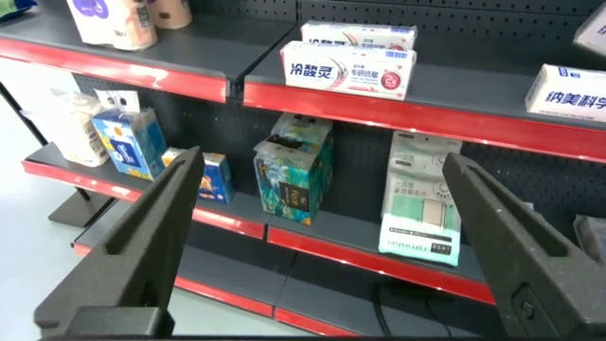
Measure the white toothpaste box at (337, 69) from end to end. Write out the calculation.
Real size ≈ 19.0 cm
Edge pixels: (283, 65), (410, 76)
Size in the image = √((410 − 283)² + (76 − 65)²) = 127 px
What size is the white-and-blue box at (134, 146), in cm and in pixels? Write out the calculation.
Real size ≈ 19.5 cm
Edge pixels: (121, 111), (147, 178)
Size in the image = √((147 − 121)² + (178 − 111)²) = 72 px
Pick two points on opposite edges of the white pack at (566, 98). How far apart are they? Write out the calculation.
Real size ≈ 6.4 cm
Edge pixels: (564, 117), (570, 68)
Size in the image = √((570 − 564)² + (117 − 68)²) = 49 px
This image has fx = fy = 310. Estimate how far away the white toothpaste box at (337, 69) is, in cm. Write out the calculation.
Depth = focal length × real size / size in the image = 310 × 19.0 / 127 = 46.4 cm
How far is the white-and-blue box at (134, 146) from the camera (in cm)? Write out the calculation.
Depth = focal length × real size / size in the image = 310 × 19.5 / 72 = 84.0 cm
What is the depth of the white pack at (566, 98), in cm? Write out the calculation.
Depth = focal length × real size / size in the image = 310 × 6.4 / 49 = 40.5 cm
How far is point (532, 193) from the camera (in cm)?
80.3
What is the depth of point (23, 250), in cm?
130.6
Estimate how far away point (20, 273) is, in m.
1.227
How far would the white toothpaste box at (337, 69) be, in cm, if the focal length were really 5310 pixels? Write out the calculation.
Depth = focal length × real size / size in the image = 5310 × 19.0 / 127 = 794.4 cm
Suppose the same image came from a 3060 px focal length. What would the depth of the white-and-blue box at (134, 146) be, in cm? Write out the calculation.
Depth = focal length × real size / size in the image = 3060 × 19.5 / 72 = 828.8 cm
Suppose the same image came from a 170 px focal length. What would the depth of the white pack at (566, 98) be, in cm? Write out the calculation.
Depth = focal length × real size / size in the image = 170 × 6.4 / 49 = 22.2 cm
